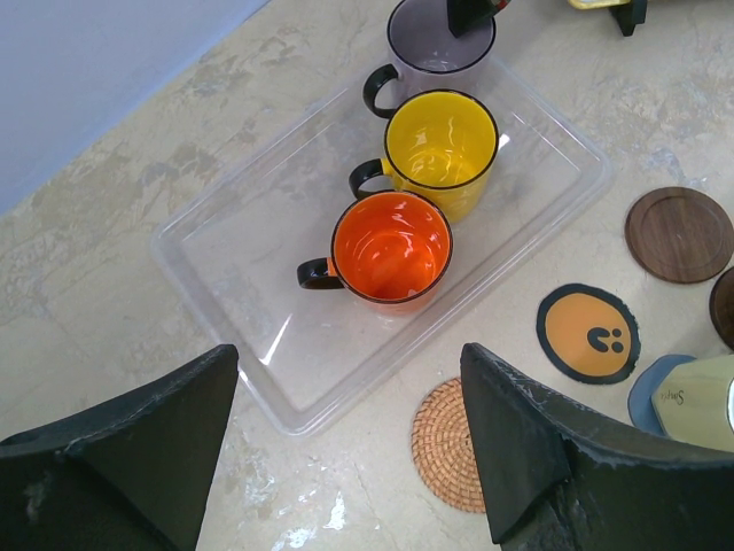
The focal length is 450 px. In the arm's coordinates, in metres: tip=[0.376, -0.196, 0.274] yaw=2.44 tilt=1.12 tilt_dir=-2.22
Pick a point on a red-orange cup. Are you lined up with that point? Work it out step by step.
Red-orange cup: pixel (391, 240)
Spot straight below the gripper: (395, 389)
Offset right in the picture ≈ 0.001 m
Offset up in the picture ≈ 0.126 m
Picture right, in the arm's axes = (cos(yaw), sin(yaw)) = (cos(2.44), sin(2.44)) = (-0.764, 0.645)
Picture up, in the arm's axes = (-sin(yaw), cos(yaw)) = (-0.645, -0.764)
Move = offset right × picture right + offset up × picture up = 0.001 × (-0.764, 0.645) + 0.126 × (-0.645, -0.764) = (-0.082, -0.096) m
New position = tip + move = (0.376, -0.196) + (-0.082, -0.096) = (0.294, -0.292) m
Distance to move = √((-0.082)² + (-0.096)²) = 0.126 m
Lined up (within 0.02 m)? 0.126 ≥ 0.02, so no
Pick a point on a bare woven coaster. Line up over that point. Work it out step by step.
Bare woven coaster: pixel (444, 459)
Spot straight below the gripper: (395, 389)
Offset right in the picture ≈ 0.039 m
Offset up in the picture ≈ -0.057 m
Picture right, in the arm's axes = (cos(yaw), sin(yaw)) = (cos(2.44), sin(2.44)) = (-0.764, 0.645)
Picture up, in the arm's axes = (-sin(yaw), cos(yaw)) = (-0.645, -0.764)
Move = offset right × picture right + offset up × picture up = 0.039 × (-0.764, 0.645) + (-0.057) × (-0.645, -0.764) = (0.007, 0.069) m
New position = tip + move = (0.376, -0.196) + (0.007, 0.069) = (0.383, -0.127) m
Distance to move = √(0.007² + 0.069²) = 0.069 m
Lined up before moving (within 0.02 m)? 0.069 ≥ 0.02, so no
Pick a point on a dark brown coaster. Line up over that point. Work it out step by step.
Dark brown coaster: pixel (679, 232)
Spot straight below the gripper: (395, 389)
Offset right in the picture ≈ 0.256 m
Offset up in the picture ≈ 0.131 m
Picture right, in the arm's axes = (cos(yaw), sin(yaw)) = (cos(2.44), sin(2.44)) = (-0.764, 0.645)
Picture up, in the arm's axes = (-sin(yaw), cos(yaw)) = (-0.645, -0.764)
Move = offset right × picture right + offset up × picture up = 0.256 × (-0.764, 0.645) + 0.131 × (-0.645, -0.764) = (-0.280, 0.065) m
New position = tip + move = (0.376, -0.196) + (-0.280, 0.065) = (0.096, -0.131) m
Distance to move = √((-0.280)² + 0.065²) = 0.287 m
Lined up before moving (within 0.02 m)? 0.287 ≥ 0.02, so no
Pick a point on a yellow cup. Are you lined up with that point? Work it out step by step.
Yellow cup: pixel (442, 140)
Spot straight below the gripper: (395, 389)
Offset right in the picture ≈ 0.049 m
Offset up in the picture ≈ 0.217 m
Picture right, in the arm's axes = (cos(yaw), sin(yaw)) = (cos(2.44), sin(2.44)) = (-0.764, 0.645)
Picture up, in the arm's axes = (-sin(yaw), cos(yaw)) = (-0.645, -0.764)
Move = offset right × picture right + offset up × picture up = 0.049 × (-0.764, 0.645) + 0.217 × (-0.645, -0.764) = (-0.177, -0.134) m
New position = tip + move = (0.376, -0.196) + (-0.177, -0.134) = (0.199, -0.330) m
Distance to move = √((-0.177)² + (-0.134)²) = 0.222 m
Lined up (within 0.02 m)? 0.222 ≥ 0.02, so no
